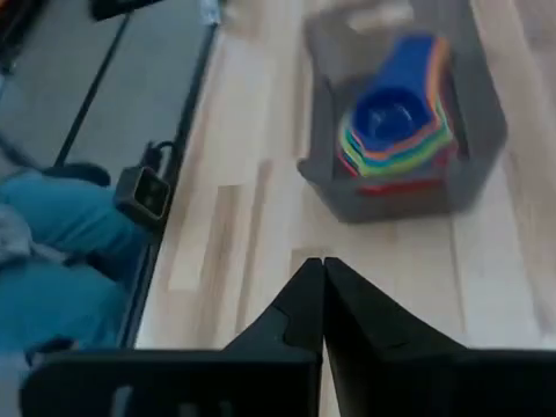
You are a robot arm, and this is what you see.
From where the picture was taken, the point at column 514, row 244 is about 26.7 cm away.
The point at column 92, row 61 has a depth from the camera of 246.7 cm.
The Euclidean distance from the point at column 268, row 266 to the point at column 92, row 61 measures 265.1 cm.
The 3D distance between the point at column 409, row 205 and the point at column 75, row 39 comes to 315.4 cm.
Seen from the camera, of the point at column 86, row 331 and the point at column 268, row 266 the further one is the point at column 86, row 331.
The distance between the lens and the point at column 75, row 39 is 273.7 cm.
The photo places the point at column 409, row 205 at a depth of 28.5 cm.
